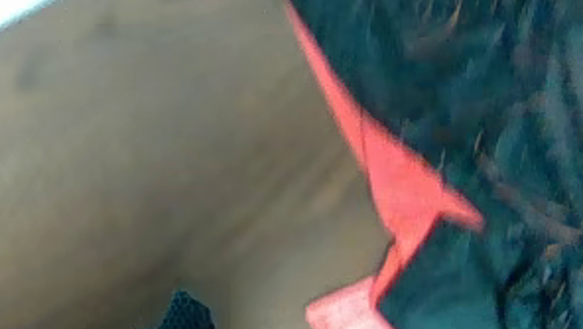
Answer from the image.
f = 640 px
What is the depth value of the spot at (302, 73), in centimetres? 58.0 centimetres
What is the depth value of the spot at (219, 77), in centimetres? 58.4 centimetres
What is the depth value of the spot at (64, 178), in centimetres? 54.4 centimetres
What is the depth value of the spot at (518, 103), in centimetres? 53.6 centimetres
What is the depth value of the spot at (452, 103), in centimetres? 54.6 centimetres
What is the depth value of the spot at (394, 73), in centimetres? 56.2 centimetres
